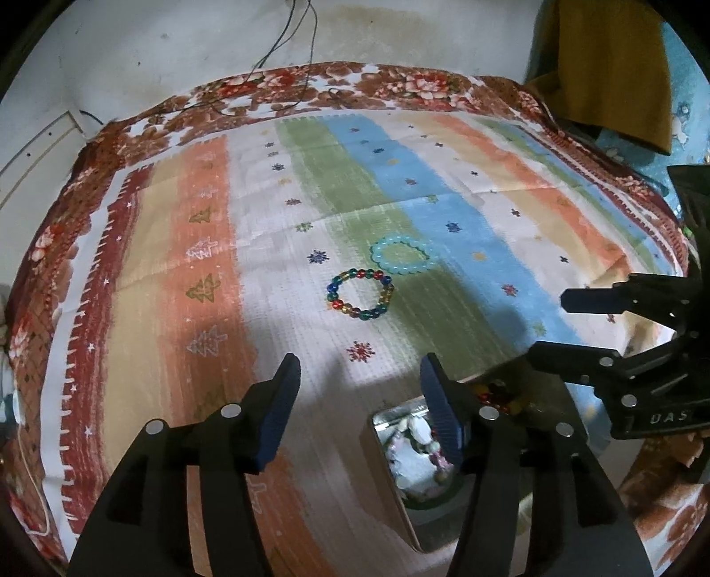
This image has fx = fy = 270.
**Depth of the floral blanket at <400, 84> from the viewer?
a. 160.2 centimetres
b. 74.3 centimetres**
b. 74.3 centimetres

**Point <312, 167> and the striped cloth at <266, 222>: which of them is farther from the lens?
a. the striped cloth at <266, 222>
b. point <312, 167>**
b. point <312, 167>

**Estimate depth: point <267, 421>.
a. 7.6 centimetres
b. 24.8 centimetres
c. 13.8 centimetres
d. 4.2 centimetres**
a. 7.6 centimetres

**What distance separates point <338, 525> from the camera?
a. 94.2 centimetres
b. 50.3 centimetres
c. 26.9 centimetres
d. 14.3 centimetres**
d. 14.3 centimetres

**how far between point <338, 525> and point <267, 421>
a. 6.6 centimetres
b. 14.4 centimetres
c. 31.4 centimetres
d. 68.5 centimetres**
b. 14.4 centimetres

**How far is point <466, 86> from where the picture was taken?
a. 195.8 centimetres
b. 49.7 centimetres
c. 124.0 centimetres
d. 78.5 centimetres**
d. 78.5 centimetres

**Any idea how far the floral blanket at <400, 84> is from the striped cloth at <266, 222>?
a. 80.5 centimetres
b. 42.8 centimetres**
a. 80.5 centimetres

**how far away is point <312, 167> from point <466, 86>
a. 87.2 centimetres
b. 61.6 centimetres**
a. 87.2 centimetres

